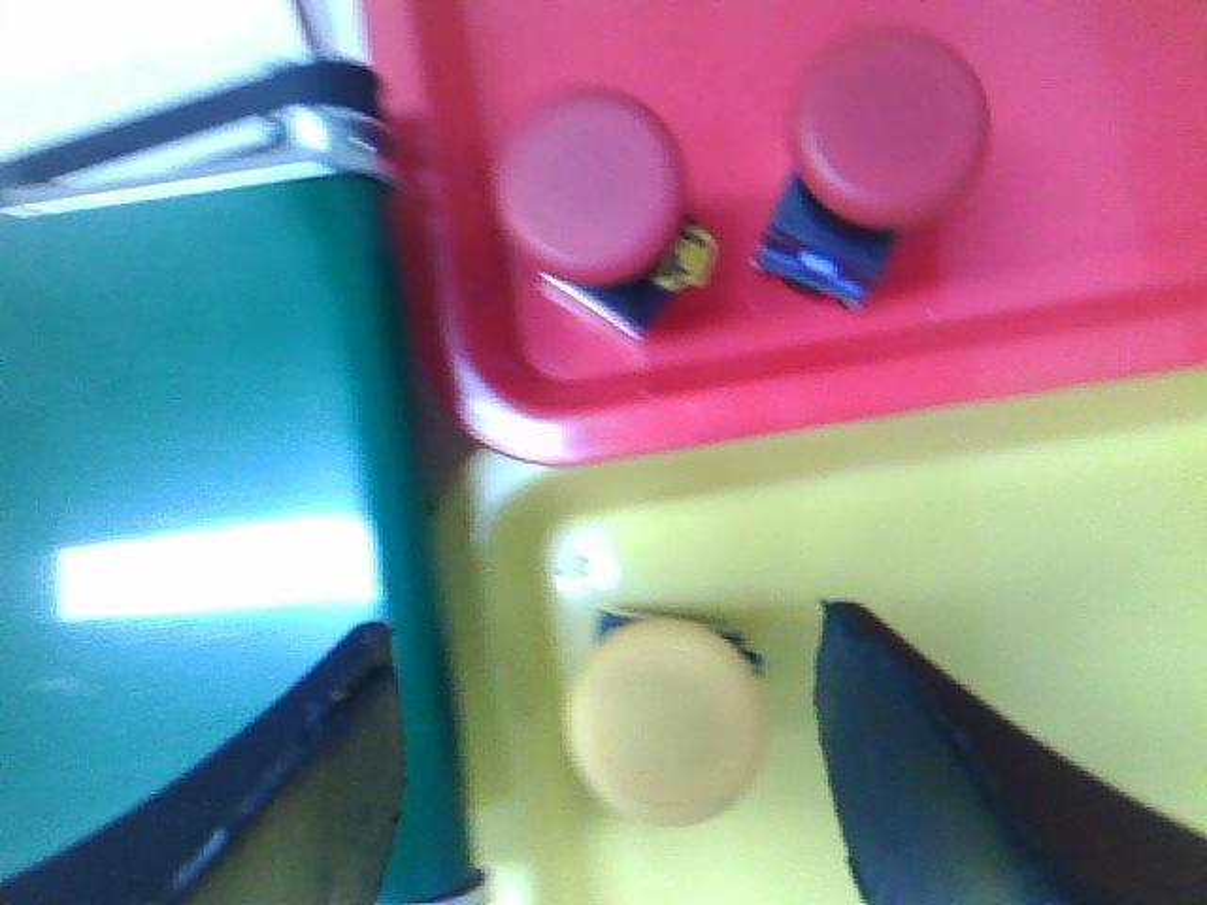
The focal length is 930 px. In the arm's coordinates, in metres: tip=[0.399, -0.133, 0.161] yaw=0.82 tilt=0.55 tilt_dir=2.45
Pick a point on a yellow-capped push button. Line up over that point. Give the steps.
Yellow-capped push button: at (664, 702)
Where the gripper would land: (631, 657)
Offset right in the picture ≈ 0.005 m
Offset up in the picture ≈ -0.009 m
Picture right, in the arm's axes = (cos(yaw), sin(yaw)) = (cos(0.82), sin(0.82)) = (0.682, 0.731)
Picture up, in the arm's axes = (-sin(yaw), cos(yaw)) = (-0.731, 0.682)
Move = offset right × picture right + offset up × picture up = 0.005 × (0.682, 0.731) + (-0.009) × (-0.731, 0.682) = (0.010, -0.002) m
Target = tip + move = (0.399, -0.133) + (0.010, -0.002) = (0.409, -0.135) m
Length of the move = √(0.010² + (-0.002)²) = 0.010 m
Lined up to begin with (within 0.02 m)? 0.010 < 0.02, so yes
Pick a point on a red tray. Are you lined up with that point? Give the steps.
Red tray: at (1062, 278)
Where the gripper would land: (631, 657)
Offset right in the picture ≈ 0.117 m
Offset up in the picture ≈ 0.096 m
Picture right, in the arm's axes = (cos(yaw), sin(yaw)) = (cos(0.82), sin(0.82)) = (0.682, 0.731)
Picture up, in the arm's axes = (-sin(yaw), cos(yaw)) = (-0.731, 0.682)
Move = offset right × picture right + offset up × picture up = 0.117 × (0.682, 0.731) + 0.096 × (-0.731, 0.682) = (0.010, 0.151) m
Target = tip + move = (0.399, -0.133) + (0.010, 0.151) = (0.409, 0.018) m
Length of the move = √(0.010² + 0.151²) = 0.151 m
Lined up (within 0.02 m)? 0.151 ≥ 0.02, so no
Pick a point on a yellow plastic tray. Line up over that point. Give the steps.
Yellow plastic tray: at (1025, 536)
Where the gripper would land: (631, 657)
Offset right in the picture ≈ 0.104 m
Offset up in the picture ≈ 0.026 m
Picture right, in the arm's axes = (cos(yaw), sin(yaw)) = (cos(0.82), sin(0.82)) = (0.682, 0.731)
Picture up, in the arm's axes = (-sin(yaw), cos(yaw)) = (-0.731, 0.682)
Move = offset right × picture right + offset up × picture up = 0.104 × (0.682, 0.731) + 0.026 × (-0.731, 0.682) = (0.052, 0.094) m
Target = tip + move = (0.399, -0.133) + (0.052, 0.094) = (0.451, -0.039) m
Length of the move = √(0.052² + 0.094²) = 0.107 m
Lined up to begin with (within 0.02 m)? 0.107 ≥ 0.02, so no
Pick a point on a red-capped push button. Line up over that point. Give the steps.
Red-capped push button: at (891, 117)
Where the gripper would land: (631, 657)
Offset right in the picture ≈ 0.052 m
Offset up in the picture ≈ 0.102 m
Picture right, in the arm's axes = (cos(yaw), sin(yaw)) = (cos(0.82), sin(0.82)) = (0.682, 0.731)
Picture up, in the arm's axes = (-sin(yaw), cos(yaw)) = (-0.731, 0.682)
Move = offset right × picture right + offset up × picture up = 0.052 × (0.682, 0.731) + 0.102 × (-0.731, 0.682) = (-0.039, 0.108) m
Target = tip + move = (0.399, -0.133) + (-0.039, 0.108) = (0.360, -0.025) m
Length of the move = √((-0.039)² + 0.108²) = 0.115 m
Lined up to begin with (within 0.02 m)? 0.115 ≥ 0.02, so no
